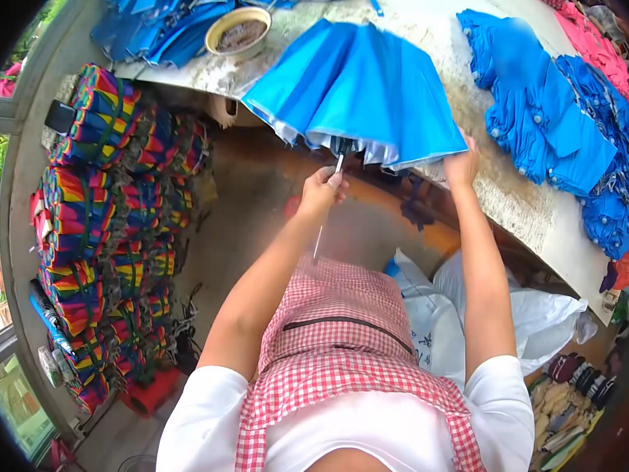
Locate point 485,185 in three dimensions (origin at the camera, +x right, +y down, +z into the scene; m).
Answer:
(0.387, -0.118, 0.442)

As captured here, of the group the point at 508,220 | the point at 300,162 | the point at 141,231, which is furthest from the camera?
the point at 300,162

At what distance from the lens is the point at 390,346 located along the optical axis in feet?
1.11

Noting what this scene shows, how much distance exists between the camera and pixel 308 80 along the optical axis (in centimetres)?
34.5

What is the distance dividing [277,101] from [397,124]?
221 mm

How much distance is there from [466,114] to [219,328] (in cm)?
64.1

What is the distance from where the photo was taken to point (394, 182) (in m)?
1.16

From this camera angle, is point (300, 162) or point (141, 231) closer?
point (141, 231)

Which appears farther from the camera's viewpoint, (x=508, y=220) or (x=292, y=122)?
(x=508, y=220)

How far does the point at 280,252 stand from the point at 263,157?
90.4 centimetres

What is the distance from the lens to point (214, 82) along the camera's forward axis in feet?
1.41

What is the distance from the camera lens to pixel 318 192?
1.305ft

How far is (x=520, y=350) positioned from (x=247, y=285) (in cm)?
105.0

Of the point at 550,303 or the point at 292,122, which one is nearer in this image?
the point at 292,122

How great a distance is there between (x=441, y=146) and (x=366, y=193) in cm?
82.0

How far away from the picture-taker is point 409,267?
115.9 cm

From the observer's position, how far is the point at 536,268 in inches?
46.28

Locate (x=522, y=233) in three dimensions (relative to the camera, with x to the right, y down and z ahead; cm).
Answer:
(53.0, -1.2, 44.9)

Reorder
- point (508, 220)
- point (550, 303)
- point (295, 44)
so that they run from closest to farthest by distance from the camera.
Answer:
1. point (295, 44)
2. point (508, 220)
3. point (550, 303)

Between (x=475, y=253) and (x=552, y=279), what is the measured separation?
5.556ft

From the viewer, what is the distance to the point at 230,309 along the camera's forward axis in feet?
1.02

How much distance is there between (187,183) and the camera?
1138 mm

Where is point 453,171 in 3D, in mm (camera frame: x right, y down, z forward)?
(251, -120, 375)
